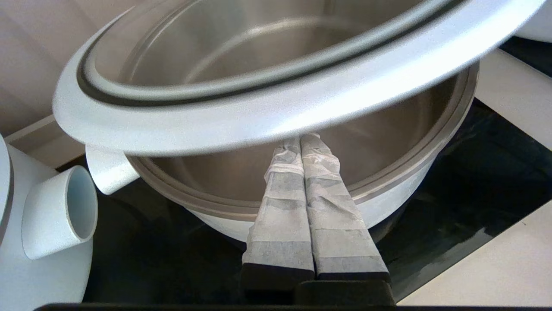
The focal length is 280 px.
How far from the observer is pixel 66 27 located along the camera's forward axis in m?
0.37

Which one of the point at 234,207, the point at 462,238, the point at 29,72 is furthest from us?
the point at 29,72

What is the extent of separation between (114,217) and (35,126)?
22.5cm

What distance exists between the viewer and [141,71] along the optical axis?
290mm

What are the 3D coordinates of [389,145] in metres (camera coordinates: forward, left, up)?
(0.300, -0.119, 0.013)

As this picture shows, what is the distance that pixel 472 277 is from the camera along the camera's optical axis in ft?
0.81

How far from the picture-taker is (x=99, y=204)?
1.137ft

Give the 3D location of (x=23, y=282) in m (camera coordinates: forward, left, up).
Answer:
(0.222, 0.204, -0.100)

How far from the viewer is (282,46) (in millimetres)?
399

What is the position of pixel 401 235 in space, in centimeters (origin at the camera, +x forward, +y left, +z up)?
(27.5, -12.2, -7.6)

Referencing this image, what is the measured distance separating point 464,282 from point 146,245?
1.030ft

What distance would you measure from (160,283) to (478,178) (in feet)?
1.13

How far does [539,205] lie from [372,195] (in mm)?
221

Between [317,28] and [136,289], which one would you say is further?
[317,28]

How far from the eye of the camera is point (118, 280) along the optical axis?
0.29 metres

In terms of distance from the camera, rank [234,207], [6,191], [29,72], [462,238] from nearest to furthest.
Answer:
[234,207] < [6,191] < [462,238] < [29,72]

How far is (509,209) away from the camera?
0.27 metres

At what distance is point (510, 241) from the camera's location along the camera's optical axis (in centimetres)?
25.8

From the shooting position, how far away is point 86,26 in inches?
15.03

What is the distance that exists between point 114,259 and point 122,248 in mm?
13

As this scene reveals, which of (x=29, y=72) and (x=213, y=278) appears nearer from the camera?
(x=213, y=278)

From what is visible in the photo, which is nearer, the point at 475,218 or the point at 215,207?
the point at 215,207

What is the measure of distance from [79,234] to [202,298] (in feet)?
0.40
